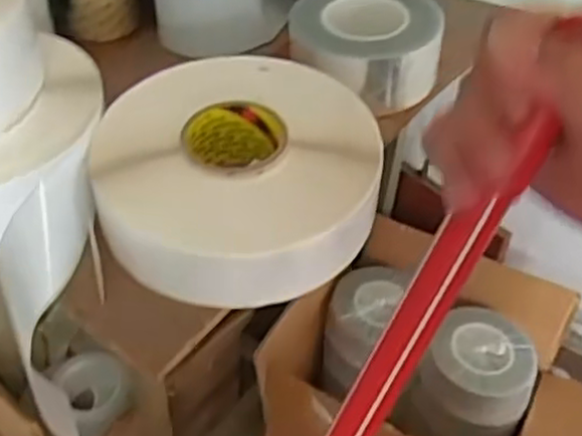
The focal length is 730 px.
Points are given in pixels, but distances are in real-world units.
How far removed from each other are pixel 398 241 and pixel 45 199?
644mm

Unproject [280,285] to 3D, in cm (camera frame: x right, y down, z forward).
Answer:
(-0.8, 5.0, 54.6)

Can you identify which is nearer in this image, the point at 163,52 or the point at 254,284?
the point at 254,284

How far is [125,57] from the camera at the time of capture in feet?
2.572

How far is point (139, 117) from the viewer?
0.613 meters

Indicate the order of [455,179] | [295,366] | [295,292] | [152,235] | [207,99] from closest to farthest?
[455,179] → [152,235] → [295,292] → [207,99] → [295,366]

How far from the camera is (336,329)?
108.2 cm

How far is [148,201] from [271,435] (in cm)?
62.2

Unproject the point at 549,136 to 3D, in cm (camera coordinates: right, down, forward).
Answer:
(10.2, -3.3, 29.6)

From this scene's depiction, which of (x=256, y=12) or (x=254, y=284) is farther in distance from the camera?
(x=256, y=12)

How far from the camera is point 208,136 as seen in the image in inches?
24.33

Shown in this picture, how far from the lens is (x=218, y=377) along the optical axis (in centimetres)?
115.5

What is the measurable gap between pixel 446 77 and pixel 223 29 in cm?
24.1

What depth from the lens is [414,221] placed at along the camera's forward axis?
113.1cm

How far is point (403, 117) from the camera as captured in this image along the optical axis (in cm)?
70.7

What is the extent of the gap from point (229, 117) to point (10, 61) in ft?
0.612

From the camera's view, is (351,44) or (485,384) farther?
(485,384)

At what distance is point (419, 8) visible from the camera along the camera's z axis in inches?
27.98

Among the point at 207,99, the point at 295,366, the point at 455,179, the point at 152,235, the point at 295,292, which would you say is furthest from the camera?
the point at 295,366

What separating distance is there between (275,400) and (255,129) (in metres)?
0.496

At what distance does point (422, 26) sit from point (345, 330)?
0.521m

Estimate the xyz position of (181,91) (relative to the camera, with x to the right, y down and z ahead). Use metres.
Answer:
(-0.097, -0.111, 0.630)

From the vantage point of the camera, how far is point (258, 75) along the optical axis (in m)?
0.649
